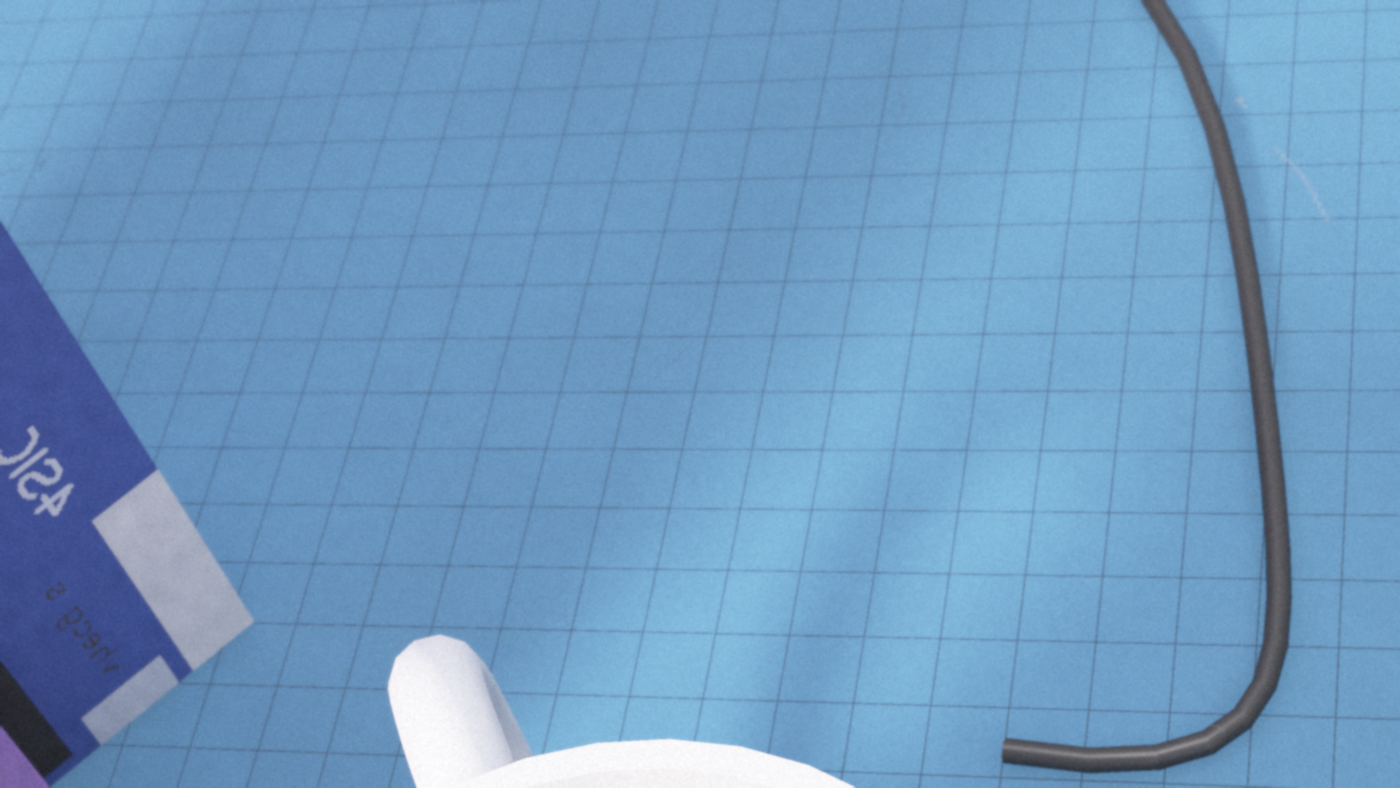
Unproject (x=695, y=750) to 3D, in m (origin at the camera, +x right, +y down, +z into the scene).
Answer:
(0.000, 0.033, 0.258)

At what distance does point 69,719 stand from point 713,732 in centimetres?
8.4

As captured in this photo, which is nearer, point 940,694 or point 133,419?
point 940,694

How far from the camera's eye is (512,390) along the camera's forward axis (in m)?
0.393

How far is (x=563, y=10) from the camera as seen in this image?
0.438 metres

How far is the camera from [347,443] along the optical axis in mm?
394

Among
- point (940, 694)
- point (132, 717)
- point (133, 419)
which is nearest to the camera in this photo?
point (940, 694)

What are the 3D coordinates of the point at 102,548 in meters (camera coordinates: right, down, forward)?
(-0.075, 0.019, 0.351)

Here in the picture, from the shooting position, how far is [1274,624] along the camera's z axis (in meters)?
0.338

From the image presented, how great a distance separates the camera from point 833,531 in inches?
14.38

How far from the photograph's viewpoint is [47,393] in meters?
0.332

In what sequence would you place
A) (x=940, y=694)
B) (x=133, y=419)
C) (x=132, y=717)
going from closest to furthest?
1. (x=940, y=694)
2. (x=132, y=717)
3. (x=133, y=419)

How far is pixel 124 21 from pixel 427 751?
0.220m

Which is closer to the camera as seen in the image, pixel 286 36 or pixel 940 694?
pixel 940 694

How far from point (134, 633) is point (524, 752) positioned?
0.075 meters

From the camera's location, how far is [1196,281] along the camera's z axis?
377 mm

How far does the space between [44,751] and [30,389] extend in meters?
0.058

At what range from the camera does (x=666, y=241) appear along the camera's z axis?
1.323 ft

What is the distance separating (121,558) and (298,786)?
3.7 cm

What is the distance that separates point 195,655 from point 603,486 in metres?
0.059

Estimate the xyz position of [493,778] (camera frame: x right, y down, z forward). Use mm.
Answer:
(-19, 36, 261)

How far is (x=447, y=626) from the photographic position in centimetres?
37.0
